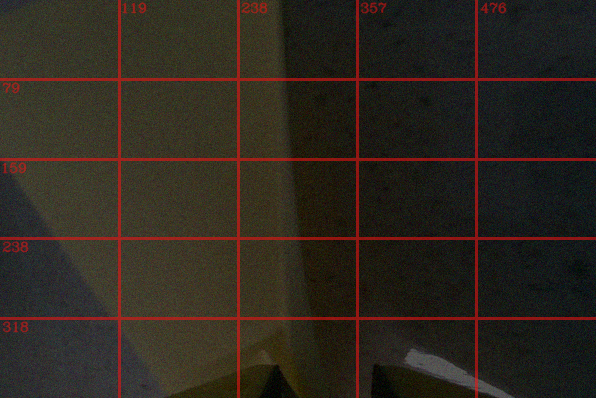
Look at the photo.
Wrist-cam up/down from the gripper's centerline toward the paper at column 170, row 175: up
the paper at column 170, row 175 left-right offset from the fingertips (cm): 5.5 to the left
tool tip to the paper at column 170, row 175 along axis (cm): 6.4
